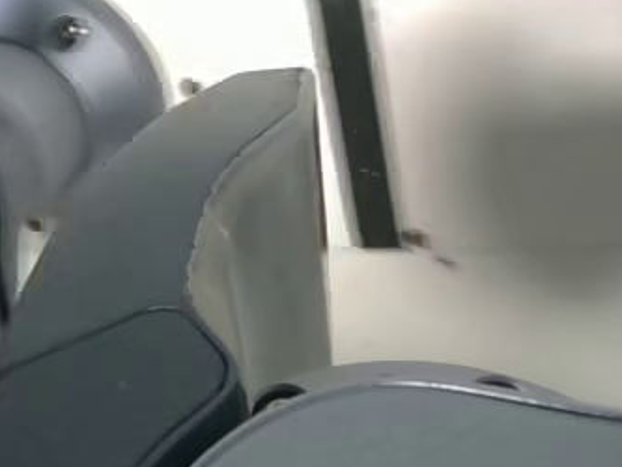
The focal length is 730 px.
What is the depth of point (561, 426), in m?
0.057
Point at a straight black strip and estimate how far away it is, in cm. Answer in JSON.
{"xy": [339, 15], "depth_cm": 25.4}
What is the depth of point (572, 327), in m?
0.284
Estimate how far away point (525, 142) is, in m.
0.256
